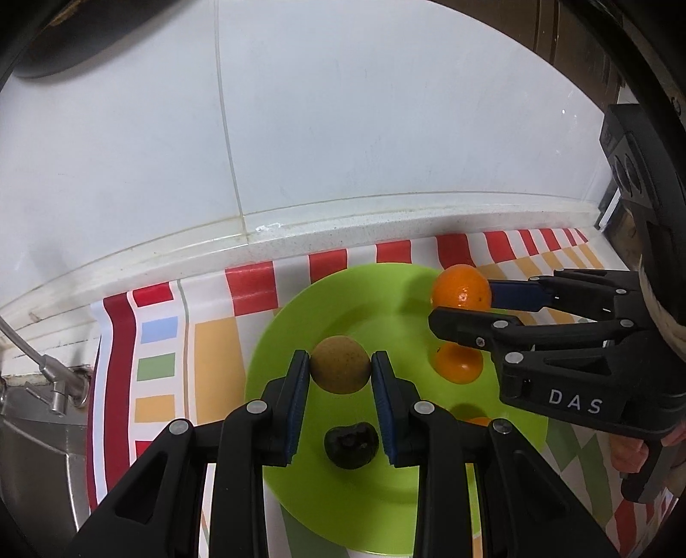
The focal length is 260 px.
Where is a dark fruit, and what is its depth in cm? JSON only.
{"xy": [348, 446], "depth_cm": 12.3}
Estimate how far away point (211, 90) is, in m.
0.115
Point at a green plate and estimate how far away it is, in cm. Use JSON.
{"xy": [365, 510], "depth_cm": 11.0}
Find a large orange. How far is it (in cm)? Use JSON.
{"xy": [461, 285], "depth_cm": 13.6}
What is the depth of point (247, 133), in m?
0.149
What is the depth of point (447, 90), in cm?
15.4
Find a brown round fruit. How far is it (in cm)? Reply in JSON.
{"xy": [339, 363], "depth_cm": 11.0}
